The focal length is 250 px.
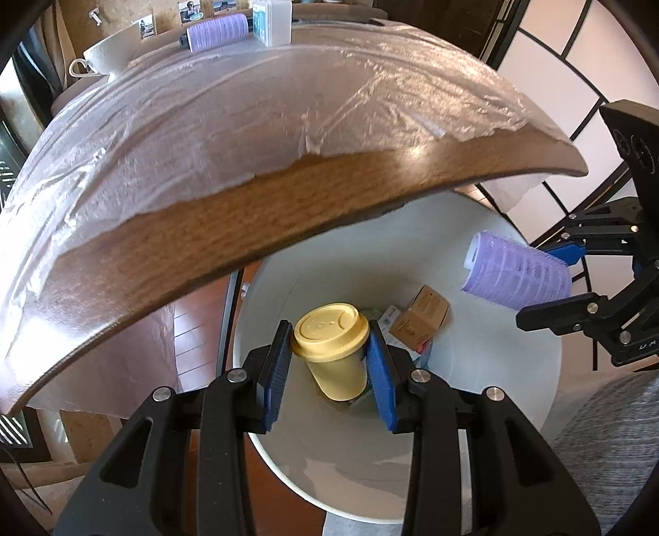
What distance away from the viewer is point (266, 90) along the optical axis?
123 mm

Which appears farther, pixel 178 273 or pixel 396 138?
pixel 396 138

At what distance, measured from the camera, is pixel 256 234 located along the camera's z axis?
83 mm

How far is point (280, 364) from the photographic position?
0.289 ft

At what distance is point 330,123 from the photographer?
110mm

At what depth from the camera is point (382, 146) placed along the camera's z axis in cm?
10.6

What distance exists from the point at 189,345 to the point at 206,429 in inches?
35.73

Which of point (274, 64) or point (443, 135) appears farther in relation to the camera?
point (274, 64)

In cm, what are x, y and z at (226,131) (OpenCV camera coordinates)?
(-4.9, -6.7, 10.4)

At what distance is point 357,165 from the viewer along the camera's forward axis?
100mm

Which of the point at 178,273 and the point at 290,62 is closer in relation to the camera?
the point at 178,273

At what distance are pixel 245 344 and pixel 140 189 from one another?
104 millimetres

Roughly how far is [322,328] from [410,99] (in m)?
0.147

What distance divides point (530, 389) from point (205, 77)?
37.3 centimetres

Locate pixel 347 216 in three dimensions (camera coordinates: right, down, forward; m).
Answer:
(0.007, -0.019, 0.091)

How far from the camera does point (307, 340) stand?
100 mm

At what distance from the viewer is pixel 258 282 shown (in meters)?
0.154

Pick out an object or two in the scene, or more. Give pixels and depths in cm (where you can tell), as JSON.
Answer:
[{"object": "white bin", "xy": [515, 349]}, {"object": "purple roller", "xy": [515, 275]}, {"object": "brown carton", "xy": [419, 319]}, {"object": "white teacup", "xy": [111, 52]}, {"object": "wooden table", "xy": [246, 230], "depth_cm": 8.3}, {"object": "white box", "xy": [273, 18]}]
